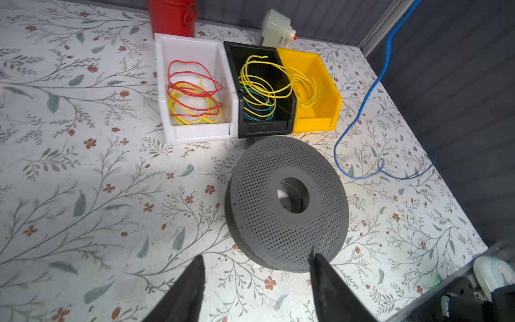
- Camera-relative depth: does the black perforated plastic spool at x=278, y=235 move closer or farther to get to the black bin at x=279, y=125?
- farther
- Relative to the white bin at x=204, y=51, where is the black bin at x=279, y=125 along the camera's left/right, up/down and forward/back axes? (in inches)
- right 5.9 in, down 5.2 in, forward 0.5 in
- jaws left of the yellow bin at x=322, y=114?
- yep
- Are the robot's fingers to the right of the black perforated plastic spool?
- nope
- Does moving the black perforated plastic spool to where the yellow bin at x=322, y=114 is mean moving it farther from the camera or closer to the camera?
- farther
